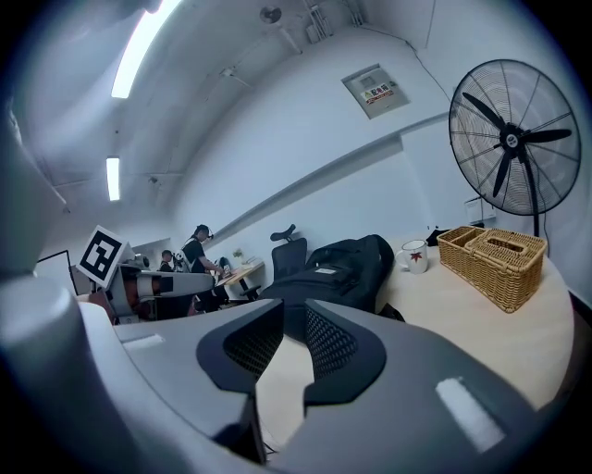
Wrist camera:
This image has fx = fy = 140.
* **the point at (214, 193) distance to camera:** 2.04 metres
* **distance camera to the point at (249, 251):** 2.11 metres
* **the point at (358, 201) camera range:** 1.30 metres
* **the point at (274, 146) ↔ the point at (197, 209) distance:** 2.02 metres
